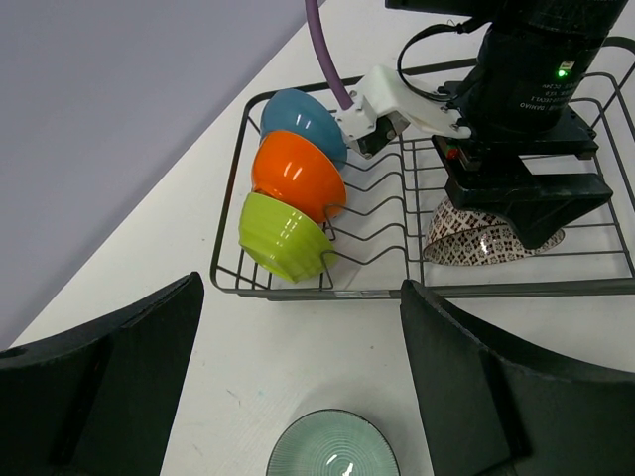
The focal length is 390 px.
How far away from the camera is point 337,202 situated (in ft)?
1.350

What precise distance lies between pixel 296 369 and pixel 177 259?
0.755 ft

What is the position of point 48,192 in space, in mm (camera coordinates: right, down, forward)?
(-344, -61, 493)

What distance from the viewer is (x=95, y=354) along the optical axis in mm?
79

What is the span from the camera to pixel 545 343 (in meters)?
0.370

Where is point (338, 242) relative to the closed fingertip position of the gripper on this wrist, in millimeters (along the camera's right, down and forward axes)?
(34, -15, 326)

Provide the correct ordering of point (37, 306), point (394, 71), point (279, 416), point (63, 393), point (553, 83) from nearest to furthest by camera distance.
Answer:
point (63, 393), point (553, 83), point (394, 71), point (279, 416), point (37, 306)

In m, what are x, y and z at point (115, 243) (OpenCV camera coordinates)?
(-0.296, 0.004, 0.571)

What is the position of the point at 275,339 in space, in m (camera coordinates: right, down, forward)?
(-0.046, 0.113, 0.441)

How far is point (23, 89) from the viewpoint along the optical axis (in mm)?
425

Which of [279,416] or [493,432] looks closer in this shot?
[493,432]

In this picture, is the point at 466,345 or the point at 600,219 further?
the point at 600,219

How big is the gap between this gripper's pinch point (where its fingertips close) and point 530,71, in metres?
0.173

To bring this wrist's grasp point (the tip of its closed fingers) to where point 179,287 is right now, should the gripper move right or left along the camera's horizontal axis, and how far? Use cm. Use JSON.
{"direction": "left", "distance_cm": 3.9}

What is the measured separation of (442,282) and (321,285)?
0.436ft

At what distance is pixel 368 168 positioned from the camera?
1.667 feet

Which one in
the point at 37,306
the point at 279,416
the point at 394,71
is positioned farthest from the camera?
the point at 37,306

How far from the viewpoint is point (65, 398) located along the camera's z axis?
0.070 metres

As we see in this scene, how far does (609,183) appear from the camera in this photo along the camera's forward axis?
42.2 centimetres

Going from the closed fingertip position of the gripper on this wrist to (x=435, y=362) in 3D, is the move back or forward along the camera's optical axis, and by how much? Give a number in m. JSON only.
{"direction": "back", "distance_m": 0.043}

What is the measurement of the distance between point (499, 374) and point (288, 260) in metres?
0.305

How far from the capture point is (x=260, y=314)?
46.0 cm

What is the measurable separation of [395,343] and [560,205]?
0.219m

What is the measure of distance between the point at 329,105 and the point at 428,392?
0.534m

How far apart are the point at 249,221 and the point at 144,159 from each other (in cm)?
29.4

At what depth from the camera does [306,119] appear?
41.5cm
